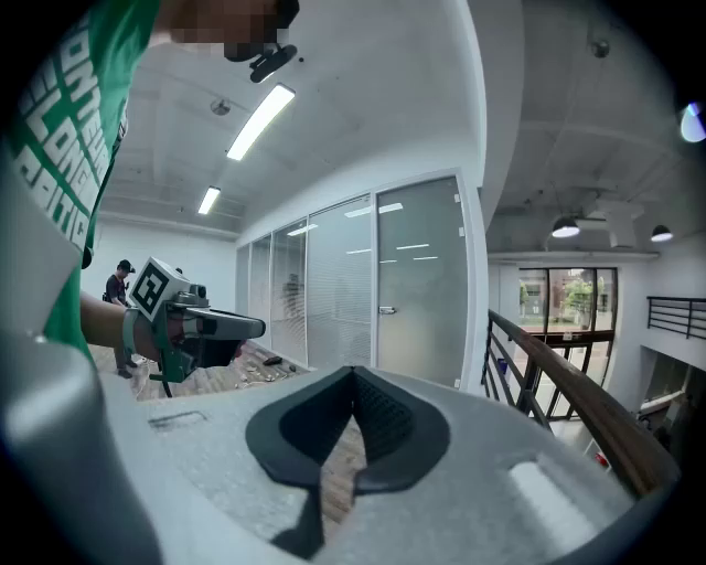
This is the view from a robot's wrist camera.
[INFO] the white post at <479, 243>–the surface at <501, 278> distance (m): 3.38
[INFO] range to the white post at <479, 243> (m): 1.18
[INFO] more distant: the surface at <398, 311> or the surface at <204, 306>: surface at <398, 311>
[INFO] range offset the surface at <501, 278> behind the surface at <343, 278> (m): 1.39
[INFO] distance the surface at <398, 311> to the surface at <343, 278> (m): 0.76
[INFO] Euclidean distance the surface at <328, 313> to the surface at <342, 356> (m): 0.57
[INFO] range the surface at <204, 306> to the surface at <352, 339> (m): 1.80
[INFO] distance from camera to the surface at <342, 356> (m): 1.96
